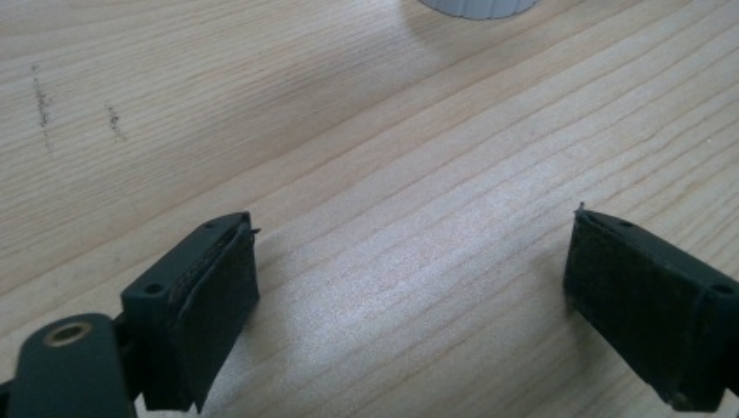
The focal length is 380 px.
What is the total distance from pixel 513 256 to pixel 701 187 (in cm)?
6.2

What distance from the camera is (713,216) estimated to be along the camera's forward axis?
0.107 metres

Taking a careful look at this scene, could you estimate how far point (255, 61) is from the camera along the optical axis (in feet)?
0.436

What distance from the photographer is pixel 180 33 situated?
0.456 ft

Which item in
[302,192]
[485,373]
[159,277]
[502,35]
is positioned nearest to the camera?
[159,277]

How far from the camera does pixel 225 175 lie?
0.115 metres

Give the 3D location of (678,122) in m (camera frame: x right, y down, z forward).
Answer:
(0.099, -0.028, 0.120)

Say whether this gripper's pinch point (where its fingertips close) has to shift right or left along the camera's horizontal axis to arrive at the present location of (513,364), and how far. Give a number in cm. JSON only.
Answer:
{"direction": "right", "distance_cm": 2.5}

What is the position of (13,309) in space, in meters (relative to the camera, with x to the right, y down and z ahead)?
(-0.094, 0.026, 0.099)

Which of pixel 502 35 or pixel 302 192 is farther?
pixel 502 35

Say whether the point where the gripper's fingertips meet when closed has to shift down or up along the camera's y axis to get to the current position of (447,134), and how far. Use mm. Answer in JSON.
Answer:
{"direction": "up", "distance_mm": 31}

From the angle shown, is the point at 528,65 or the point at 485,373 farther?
the point at 528,65

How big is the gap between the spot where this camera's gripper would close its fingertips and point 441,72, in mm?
59

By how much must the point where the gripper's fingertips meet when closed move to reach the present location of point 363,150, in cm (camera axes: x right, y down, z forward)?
(-1.2, -2.6, 0.4)

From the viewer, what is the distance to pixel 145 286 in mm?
60

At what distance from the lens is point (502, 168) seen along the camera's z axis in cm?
11.4

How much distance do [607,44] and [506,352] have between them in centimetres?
11.5

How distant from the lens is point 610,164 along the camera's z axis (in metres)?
0.114

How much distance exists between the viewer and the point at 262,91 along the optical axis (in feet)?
0.419

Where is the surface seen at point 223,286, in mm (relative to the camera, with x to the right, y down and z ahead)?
(-29, 15, 74)

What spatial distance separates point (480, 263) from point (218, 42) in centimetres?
11.9

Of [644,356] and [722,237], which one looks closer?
[644,356]

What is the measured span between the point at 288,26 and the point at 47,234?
0.102 m

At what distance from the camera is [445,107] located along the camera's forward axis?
124mm

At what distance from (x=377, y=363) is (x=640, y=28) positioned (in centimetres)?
14.8

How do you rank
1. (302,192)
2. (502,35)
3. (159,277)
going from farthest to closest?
(502,35), (302,192), (159,277)

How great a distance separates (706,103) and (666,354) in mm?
102
